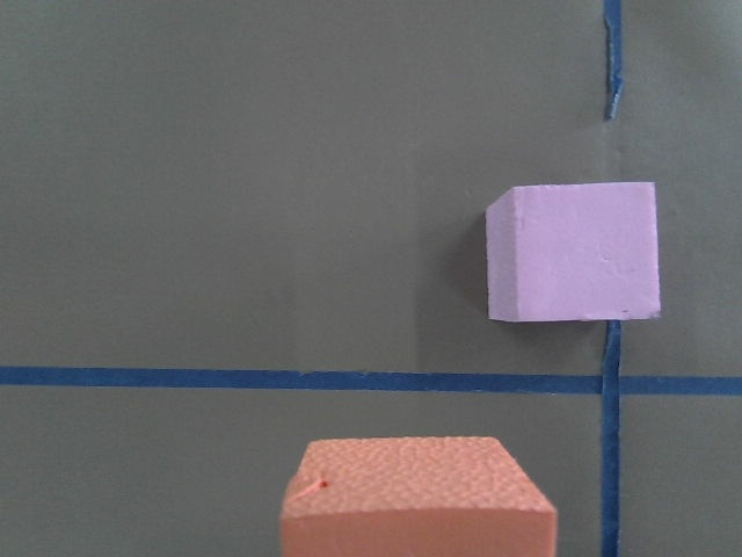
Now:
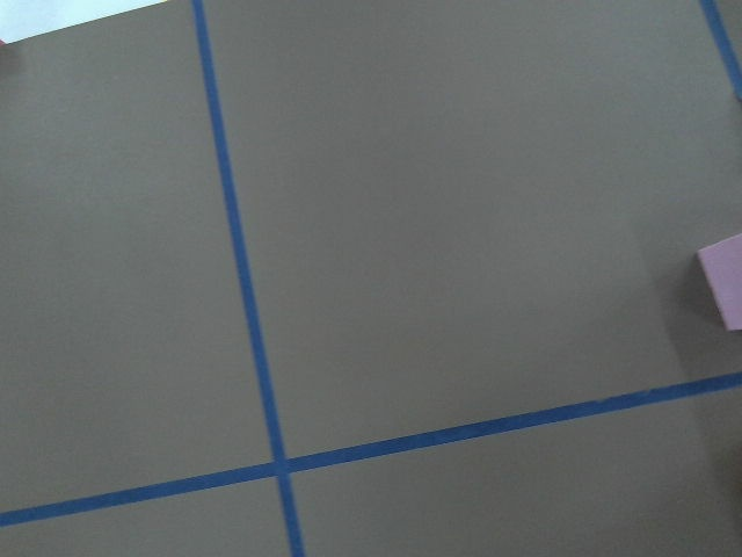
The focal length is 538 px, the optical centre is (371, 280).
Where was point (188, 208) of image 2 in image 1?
out of view
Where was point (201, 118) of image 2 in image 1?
out of view
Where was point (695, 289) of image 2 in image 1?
[464, 258]
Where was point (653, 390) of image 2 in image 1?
[372, 372]
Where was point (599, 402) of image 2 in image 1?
[302, 371]
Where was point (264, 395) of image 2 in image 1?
out of view
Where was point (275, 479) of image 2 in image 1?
out of view
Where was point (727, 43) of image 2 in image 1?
out of view
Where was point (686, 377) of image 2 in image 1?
[418, 366]
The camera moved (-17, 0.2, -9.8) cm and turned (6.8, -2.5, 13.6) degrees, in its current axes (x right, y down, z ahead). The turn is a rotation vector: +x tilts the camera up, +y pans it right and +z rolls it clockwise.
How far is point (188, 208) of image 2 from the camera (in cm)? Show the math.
Same point in image 1: out of view, so can't triangulate
Estimated depth ≈ 43.3 cm
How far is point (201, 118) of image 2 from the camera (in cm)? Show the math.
Same point in image 1: out of view, so can't triangulate
Estimated depth ≈ 44.3 cm
